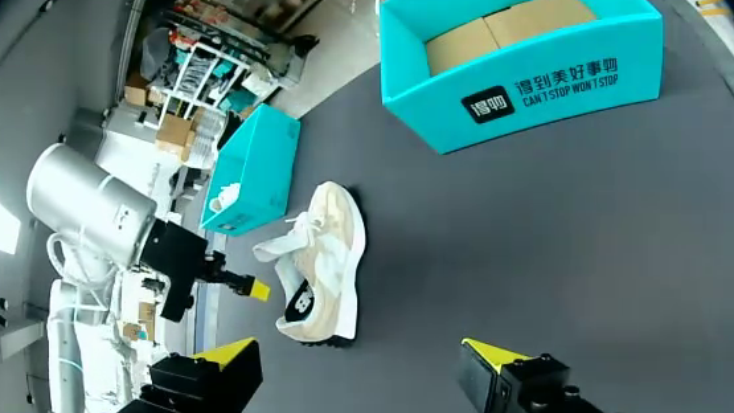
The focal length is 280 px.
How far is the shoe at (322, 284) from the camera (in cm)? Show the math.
Real size ≈ 21.3 cm
Edge pixels: (301, 213), (339, 336)
Size in the image = √((339 − 301)² + (336 − 213)²) = 129 px
Depth = focal length × real size / size in the image = 280 × 21.3 / 129 = 46.2 cm
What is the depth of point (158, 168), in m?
3.350
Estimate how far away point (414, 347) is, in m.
0.364
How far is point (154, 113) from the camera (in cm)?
362.1
